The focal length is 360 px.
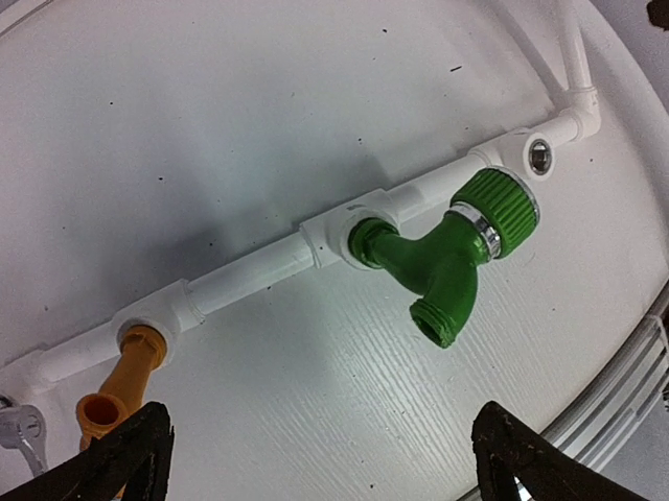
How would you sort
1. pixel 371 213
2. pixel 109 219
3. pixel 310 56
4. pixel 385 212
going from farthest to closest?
1. pixel 310 56
2. pixel 109 219
3. pixel 385 212
4. pixel 371 213

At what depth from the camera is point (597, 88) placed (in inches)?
12.31

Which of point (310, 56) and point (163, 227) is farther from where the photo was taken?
point (310, 56)

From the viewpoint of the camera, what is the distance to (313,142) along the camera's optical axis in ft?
0.896

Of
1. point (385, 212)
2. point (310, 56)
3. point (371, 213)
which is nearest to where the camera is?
point (371, 213)

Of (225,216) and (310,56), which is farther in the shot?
(310,56)

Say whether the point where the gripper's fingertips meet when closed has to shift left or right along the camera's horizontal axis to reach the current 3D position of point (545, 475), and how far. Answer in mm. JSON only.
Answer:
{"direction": "right", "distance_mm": 47}

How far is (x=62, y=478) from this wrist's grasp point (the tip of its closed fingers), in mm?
71

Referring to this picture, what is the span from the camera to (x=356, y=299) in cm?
26.0

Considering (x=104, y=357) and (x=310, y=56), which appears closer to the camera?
(x=104, y=357)

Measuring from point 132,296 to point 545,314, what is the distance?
0.346 m

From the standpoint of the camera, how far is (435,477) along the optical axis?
0.245 m

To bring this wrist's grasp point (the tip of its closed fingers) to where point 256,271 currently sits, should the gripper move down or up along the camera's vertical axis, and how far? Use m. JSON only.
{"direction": "up", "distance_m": 0.033}

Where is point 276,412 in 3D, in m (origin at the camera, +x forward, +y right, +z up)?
(0.244, -0.037, -0.126)

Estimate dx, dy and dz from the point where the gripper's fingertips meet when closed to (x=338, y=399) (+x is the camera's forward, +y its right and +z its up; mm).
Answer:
(155, 9, -64)

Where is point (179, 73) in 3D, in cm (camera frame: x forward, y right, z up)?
(27.3, -13.0, 15.1)

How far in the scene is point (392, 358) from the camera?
0.256 meters

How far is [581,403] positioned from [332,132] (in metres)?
0.343

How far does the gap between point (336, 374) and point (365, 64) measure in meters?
0.260

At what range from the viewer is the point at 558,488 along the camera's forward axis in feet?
0.162

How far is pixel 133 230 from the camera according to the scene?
25.3 cm

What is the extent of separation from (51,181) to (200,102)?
0.155 meters

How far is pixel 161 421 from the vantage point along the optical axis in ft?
0.287

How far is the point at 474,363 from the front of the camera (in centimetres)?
26.0

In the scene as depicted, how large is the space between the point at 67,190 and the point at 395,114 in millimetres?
292

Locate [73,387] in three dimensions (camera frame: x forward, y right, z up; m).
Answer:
(0.231, -0.212, -0.121)

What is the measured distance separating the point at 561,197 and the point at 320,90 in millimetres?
245
